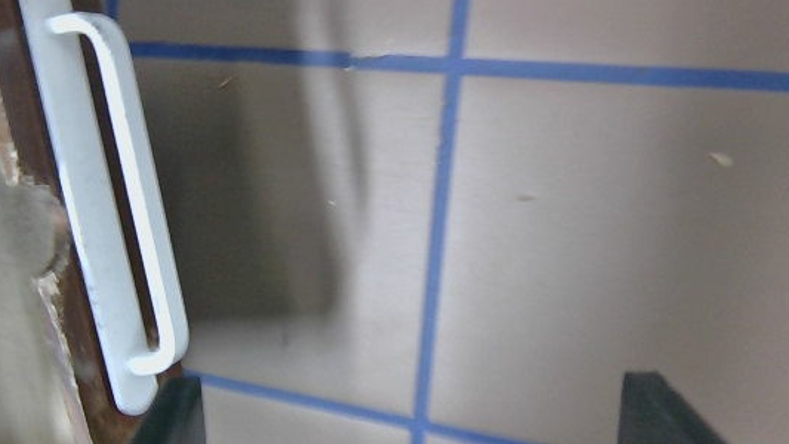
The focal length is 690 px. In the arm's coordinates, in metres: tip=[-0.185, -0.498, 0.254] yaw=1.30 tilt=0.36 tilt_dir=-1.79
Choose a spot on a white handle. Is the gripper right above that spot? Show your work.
White handle: at (54, 27)
Spot straight below the gripper: (548, 192)
Offset right in the image ≈ -0.188 m
Offset up in the image ≈ 0.091 m
Image right, in the arm's axes = (cos(yaw), sin(yaw)) = (cos(1.30), sin(1.30)) = (0.267, 0.964)
Image up, in the arm's axes = (-sin(yaw), cos(yaw)) = (-0.964, 0.267)
Move = offset right · image right + offset up · image up = -0.188 · (0.267, 0.964) + 0.091 · (-0.964, 0.267) = (-0.138, -0.157) m
New position = tip + move = (-0.185, -0.498) + (-0.138, -0.157) = (-0.323, -0.655) m
Length of the move = √((-0.138)² + (-0.157)²) = 0.209 m
Lined up (within 0.02 m)? 0.209 ≥ 0.02, so no
